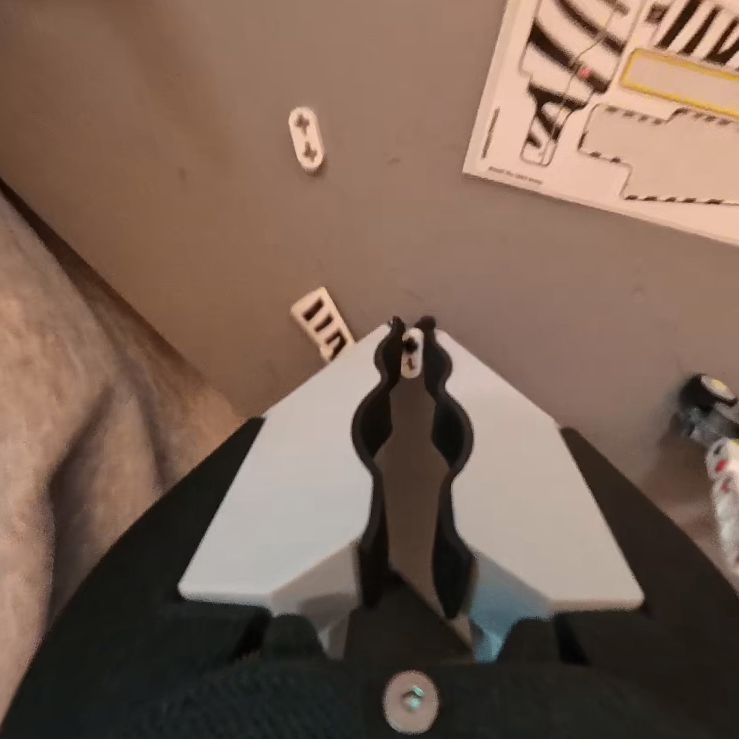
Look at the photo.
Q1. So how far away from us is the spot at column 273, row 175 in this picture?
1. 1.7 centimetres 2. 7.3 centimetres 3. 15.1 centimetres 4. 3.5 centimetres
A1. 3

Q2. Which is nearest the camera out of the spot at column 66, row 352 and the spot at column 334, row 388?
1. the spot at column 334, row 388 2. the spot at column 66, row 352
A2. 1

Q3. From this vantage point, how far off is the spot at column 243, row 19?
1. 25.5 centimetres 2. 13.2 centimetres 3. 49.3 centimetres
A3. 2

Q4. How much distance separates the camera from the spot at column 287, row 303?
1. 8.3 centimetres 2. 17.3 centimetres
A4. 2

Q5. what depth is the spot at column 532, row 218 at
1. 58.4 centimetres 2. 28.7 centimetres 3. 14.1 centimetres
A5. 3

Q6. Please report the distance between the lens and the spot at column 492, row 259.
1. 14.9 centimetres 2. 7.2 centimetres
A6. 1

